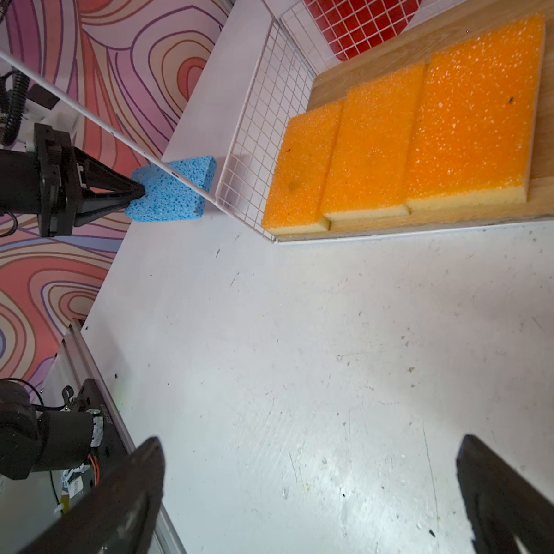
Operator: Someone behind the camera has a finger on the blue sponge at (171, 202). Should I tell them to slide it left or right to reach the yellow sponge at (365, 191)?
Robot: right
Operator: If the image's left-right axis were reversed, which side of the blue sponge at (171, 202) would the yellow sponge at (365, 191) be on: right or left?
Robot: left
Operator: Assuming identical actual sizes, which would cover more pixels: the blue sponge at (171, 202) or the yellow sponge at (365, 191)?
Robot: the yellow sponge
